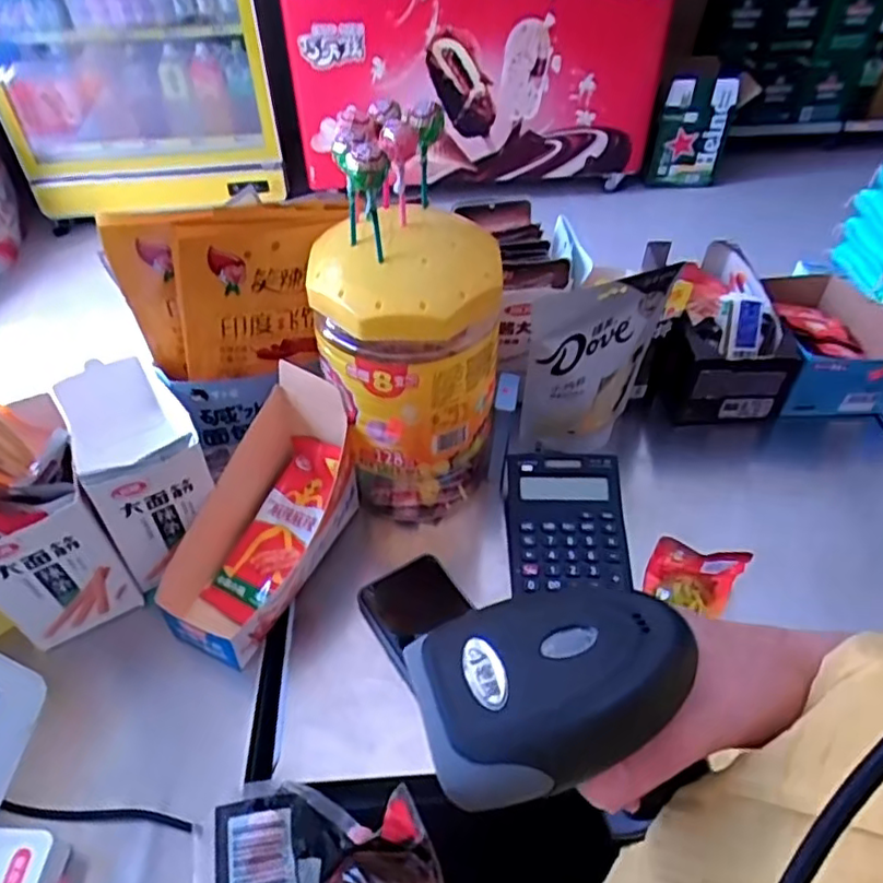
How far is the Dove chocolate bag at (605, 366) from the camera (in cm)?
62.9
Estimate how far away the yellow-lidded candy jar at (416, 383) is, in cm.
57.1
